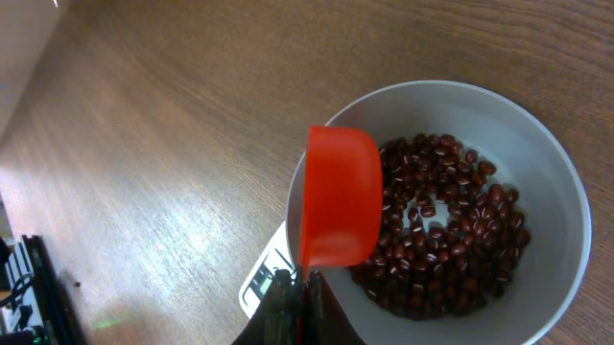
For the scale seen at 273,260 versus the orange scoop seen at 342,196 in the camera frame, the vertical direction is down.
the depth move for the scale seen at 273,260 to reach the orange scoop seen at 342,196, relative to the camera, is closer
